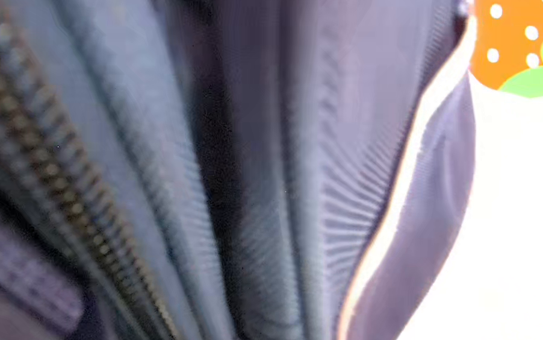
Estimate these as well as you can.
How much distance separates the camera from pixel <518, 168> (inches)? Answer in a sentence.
From where the picture was taken, pixel <518, 168> is about 23.1 inches away.
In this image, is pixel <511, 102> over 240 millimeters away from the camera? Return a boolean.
true
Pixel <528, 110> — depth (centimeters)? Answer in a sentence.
From the lens, pixel <528, 110> is about 58.2 centimeters away.
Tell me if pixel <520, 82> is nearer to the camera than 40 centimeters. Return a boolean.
false
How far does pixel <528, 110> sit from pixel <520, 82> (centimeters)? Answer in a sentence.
In the real scene, pixel <520, 82> and pixel <528, 110> are separated by 3.4 centimeters, point to point.
